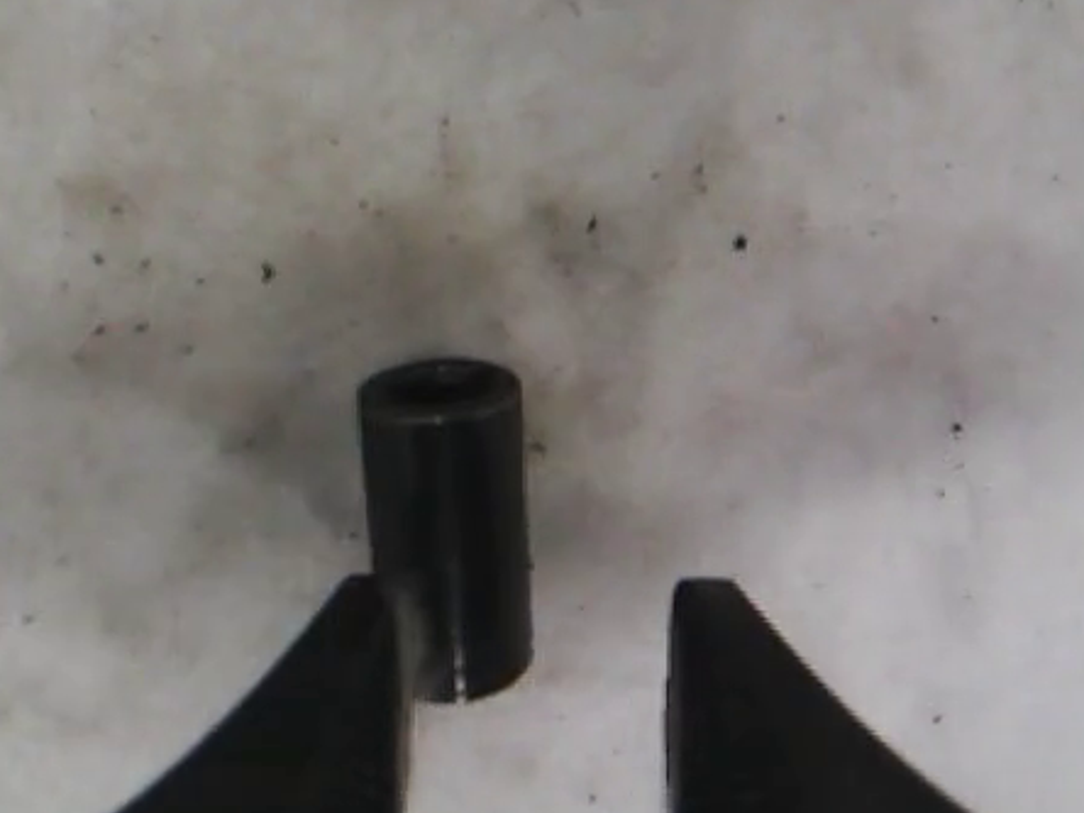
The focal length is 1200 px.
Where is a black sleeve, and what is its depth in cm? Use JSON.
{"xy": [448, 523], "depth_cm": 12.6}
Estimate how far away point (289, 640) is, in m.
0.140
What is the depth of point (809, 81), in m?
0.142
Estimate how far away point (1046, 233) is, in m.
0.159
